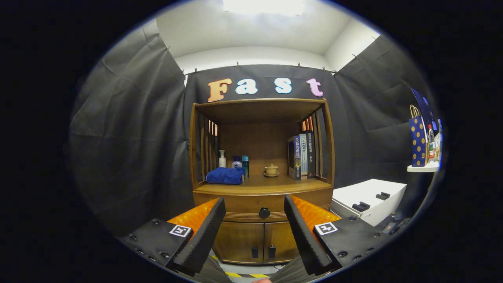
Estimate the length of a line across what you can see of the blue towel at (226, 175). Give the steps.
Physical span ≈ 18.3 cm
Opposite edges: (206, 175), (243, 175)
Span in pixels = 243 - 206 = 37 px
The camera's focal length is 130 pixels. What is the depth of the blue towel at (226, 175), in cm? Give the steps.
Distance = focal length · physical span / span in pixels = 130 · 18.3 / 37 = 64.3 cm
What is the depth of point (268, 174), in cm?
76.3
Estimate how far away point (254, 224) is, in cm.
41.6
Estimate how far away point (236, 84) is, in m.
1.448
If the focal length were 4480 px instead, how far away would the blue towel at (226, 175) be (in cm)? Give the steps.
Distance = focal length · physical span / span in pixels = 4480 · 18.3 / 37 = 2215.8 cm
